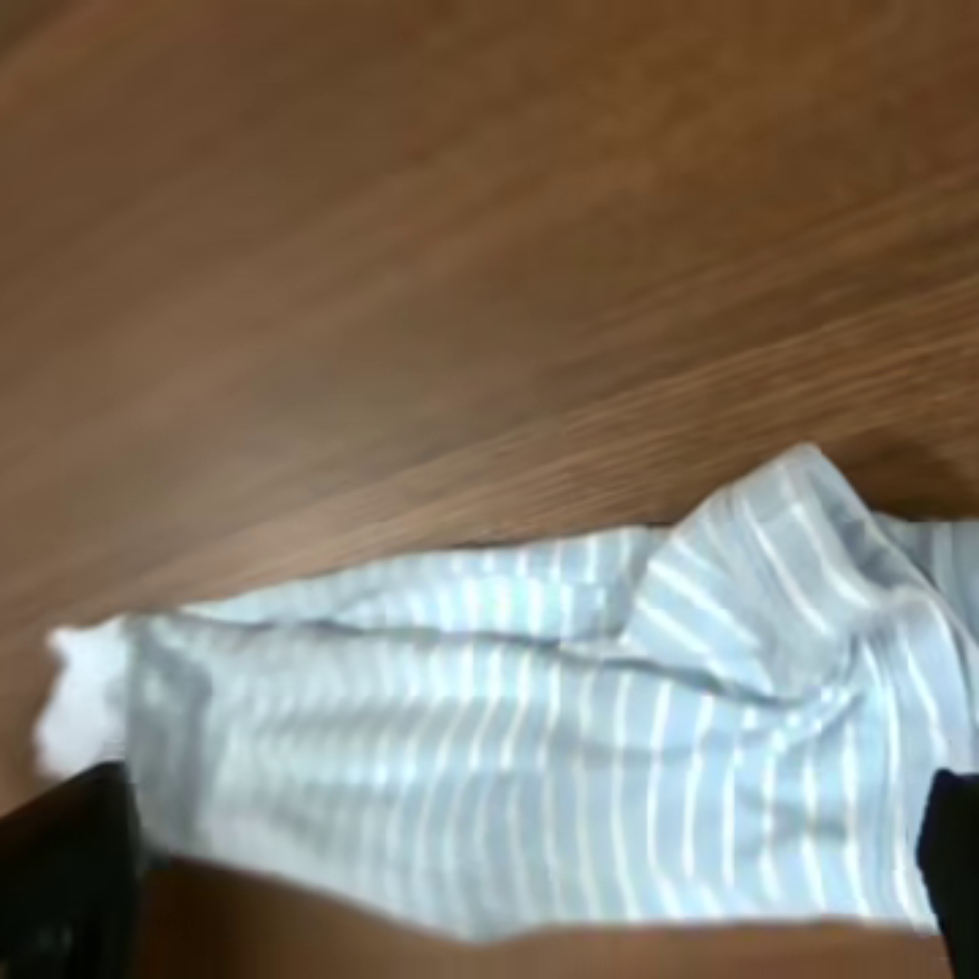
fingertip plane to the garment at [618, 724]: 115mm
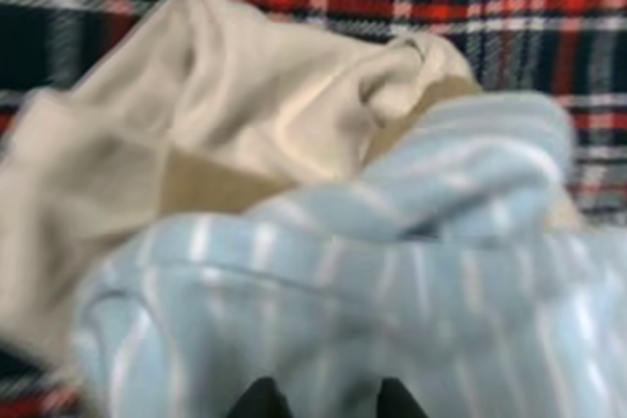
fingertip plane to the garment at [517, 379]: 8mm
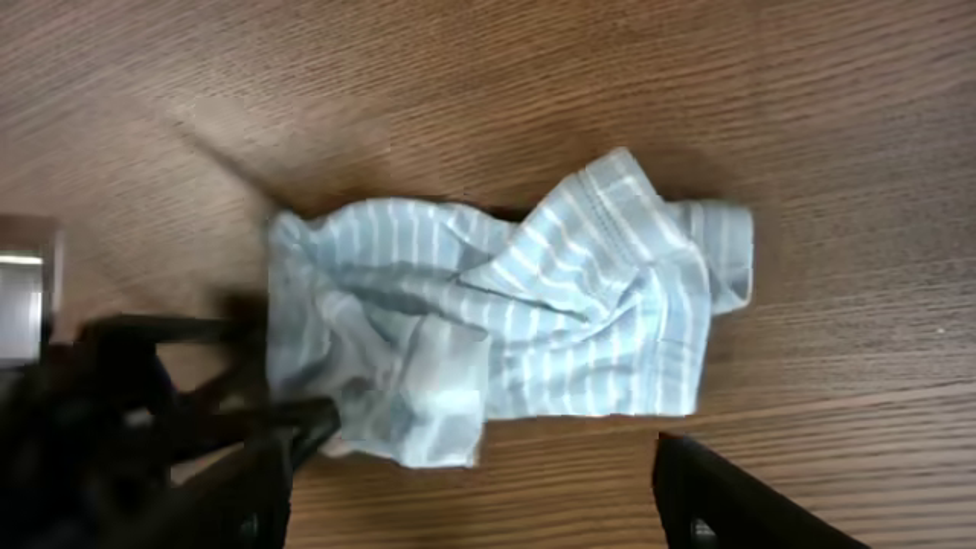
fingertip plane to the garment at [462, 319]: 120mm
